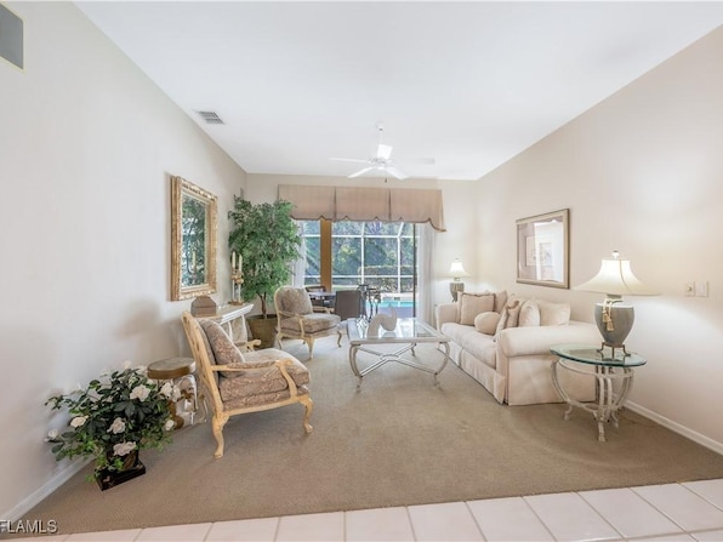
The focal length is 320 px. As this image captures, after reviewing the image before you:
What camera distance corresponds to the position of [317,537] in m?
1.59

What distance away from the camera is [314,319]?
14.9 ft

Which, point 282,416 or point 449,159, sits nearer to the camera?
point 282,416

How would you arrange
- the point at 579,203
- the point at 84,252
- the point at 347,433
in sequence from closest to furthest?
1. the point at 84,252
2. the point at 347,433
3. the point at 579,203

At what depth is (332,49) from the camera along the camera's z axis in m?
2.44

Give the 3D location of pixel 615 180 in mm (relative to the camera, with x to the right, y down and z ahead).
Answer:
(2444, -876, 3172)

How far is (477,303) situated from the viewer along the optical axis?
4.42m

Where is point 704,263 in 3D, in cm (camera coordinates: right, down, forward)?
(251, -5, 243)

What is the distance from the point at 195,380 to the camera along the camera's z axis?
9.72ft

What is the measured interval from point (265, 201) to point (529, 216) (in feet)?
14.0

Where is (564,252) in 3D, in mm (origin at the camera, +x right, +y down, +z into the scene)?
(2361, -211, 3825)

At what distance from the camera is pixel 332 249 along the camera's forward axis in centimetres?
639

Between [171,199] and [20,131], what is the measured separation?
147cm

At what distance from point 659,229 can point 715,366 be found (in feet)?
3.62

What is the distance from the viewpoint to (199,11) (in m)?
2.06

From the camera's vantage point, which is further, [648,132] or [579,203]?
[579,203]

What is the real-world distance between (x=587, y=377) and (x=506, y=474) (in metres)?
1.63

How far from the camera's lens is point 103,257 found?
225cm

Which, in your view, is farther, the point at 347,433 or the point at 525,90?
the point at 525,90

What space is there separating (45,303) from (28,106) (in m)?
1.07

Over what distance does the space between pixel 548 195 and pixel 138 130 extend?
445 centimetres

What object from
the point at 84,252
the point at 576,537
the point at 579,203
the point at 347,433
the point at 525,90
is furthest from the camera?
the point at 579,203

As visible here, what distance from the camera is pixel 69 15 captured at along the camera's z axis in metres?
1.98
